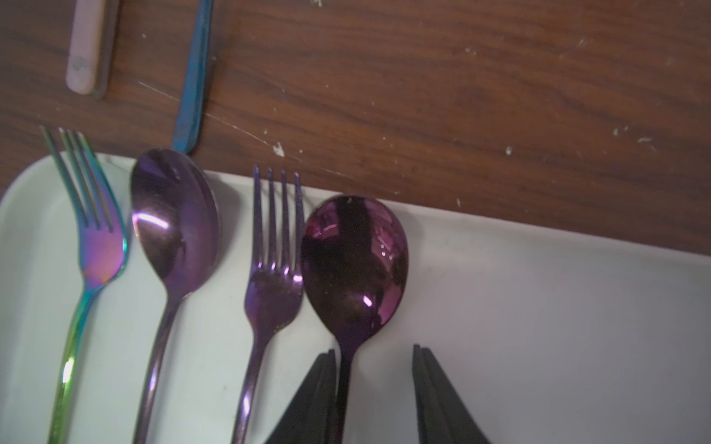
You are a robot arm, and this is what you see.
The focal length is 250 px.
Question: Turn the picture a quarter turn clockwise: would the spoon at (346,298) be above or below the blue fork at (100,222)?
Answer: below

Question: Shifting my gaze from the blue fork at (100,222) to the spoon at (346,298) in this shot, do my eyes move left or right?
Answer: right

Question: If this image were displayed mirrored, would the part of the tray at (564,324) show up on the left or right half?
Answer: left

